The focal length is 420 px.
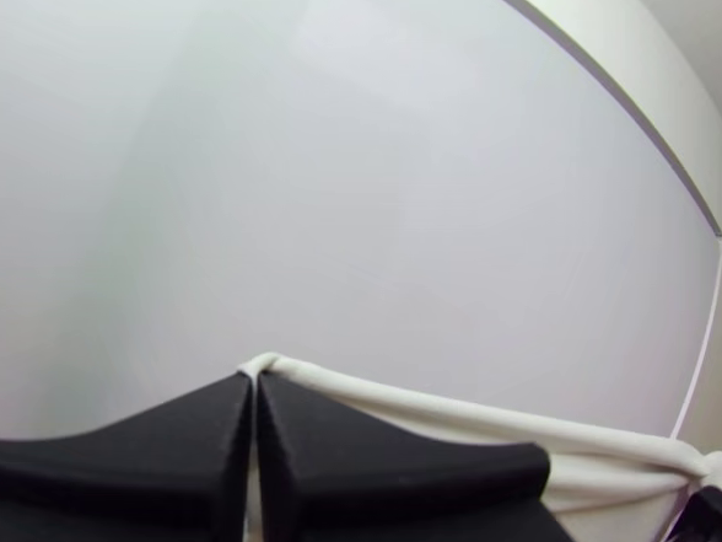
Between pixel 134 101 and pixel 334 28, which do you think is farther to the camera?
pixel 334 28

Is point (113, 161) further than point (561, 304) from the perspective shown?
No

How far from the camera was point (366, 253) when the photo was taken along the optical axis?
21.69 inches

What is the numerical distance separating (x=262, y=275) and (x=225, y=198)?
10.6cm

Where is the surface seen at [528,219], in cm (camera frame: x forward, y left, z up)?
(62.9, -26.8, 7.8)

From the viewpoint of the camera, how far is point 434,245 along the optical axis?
0.58 m

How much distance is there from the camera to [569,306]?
670mm

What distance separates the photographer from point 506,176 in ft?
2.01

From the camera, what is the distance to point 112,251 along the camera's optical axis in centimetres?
44.9

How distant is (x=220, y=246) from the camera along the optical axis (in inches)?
19.40

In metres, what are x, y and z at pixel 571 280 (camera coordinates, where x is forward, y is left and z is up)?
(0.667, -0.368, -0.016)

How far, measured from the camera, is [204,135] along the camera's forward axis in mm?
476

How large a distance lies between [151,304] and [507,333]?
51.5 centimetres

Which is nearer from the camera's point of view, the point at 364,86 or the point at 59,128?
the point at 59,128

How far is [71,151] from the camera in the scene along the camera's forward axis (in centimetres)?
42.1

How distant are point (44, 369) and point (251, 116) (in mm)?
429

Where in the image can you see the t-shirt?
[477, 416]

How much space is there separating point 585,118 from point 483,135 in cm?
26.0
